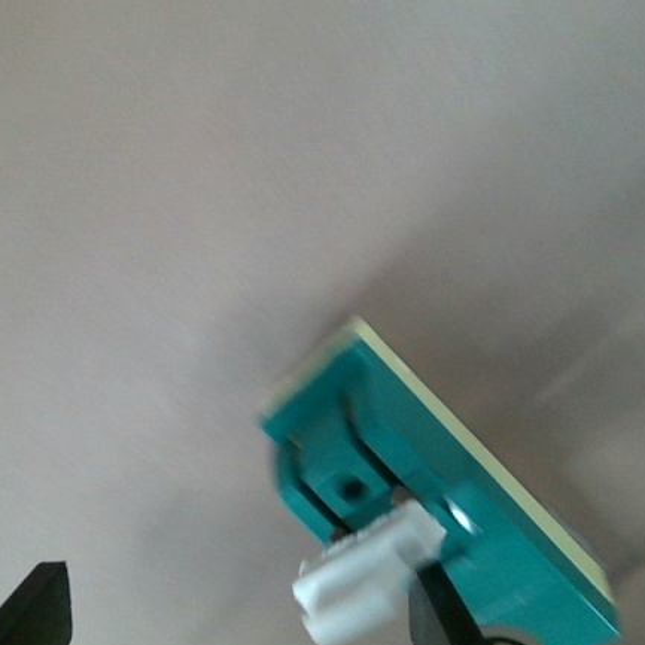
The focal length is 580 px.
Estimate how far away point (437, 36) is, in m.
0.16
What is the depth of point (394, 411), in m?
0.16
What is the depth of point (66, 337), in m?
0.23
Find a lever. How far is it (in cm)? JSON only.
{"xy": [361, 589], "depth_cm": 14.9}
